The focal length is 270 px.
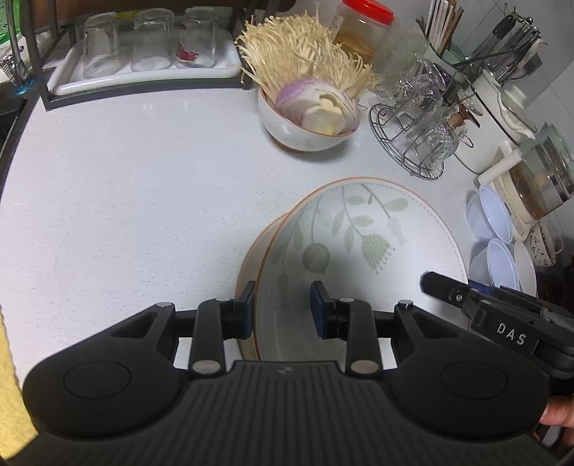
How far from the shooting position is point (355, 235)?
0.195m

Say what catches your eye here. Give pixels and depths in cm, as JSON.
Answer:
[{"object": "white counter", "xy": [126, 201], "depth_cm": 21.7}]

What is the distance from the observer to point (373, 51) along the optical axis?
38.3cm

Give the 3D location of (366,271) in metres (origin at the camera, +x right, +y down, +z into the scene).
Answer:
(0.062, 0.036, 0.200)

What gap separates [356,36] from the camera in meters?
0.349

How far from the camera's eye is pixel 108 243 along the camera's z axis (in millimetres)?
196

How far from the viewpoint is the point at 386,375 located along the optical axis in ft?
0.184

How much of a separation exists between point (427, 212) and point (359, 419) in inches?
7.20

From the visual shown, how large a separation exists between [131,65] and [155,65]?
0.037 metres

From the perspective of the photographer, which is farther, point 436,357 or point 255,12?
point 255,12

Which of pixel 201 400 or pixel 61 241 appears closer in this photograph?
pixel 201 400

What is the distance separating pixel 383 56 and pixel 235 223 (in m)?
0.413

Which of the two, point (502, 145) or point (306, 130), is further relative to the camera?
point (502, 145)

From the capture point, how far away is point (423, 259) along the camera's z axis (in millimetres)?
199

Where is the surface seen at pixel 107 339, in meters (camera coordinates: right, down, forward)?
(-0.052, 0.034, 0.061)

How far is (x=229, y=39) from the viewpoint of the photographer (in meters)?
0.329

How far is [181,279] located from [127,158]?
0.450 ft

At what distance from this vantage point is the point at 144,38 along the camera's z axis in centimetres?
25.9
